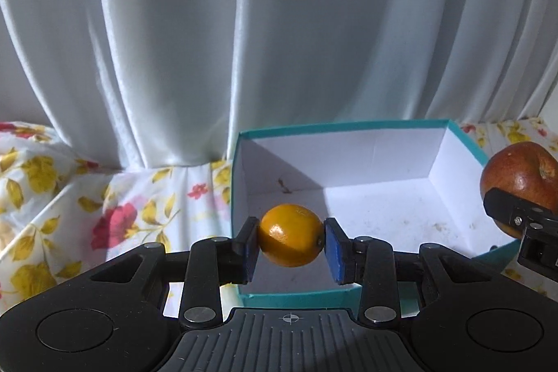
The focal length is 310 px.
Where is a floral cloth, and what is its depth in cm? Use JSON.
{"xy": [44, 214], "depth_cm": 28.9}
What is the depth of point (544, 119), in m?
0.573
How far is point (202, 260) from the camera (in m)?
0.087
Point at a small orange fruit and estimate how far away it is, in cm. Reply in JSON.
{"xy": [289, 235], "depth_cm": 12.4}
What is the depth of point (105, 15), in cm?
28.0
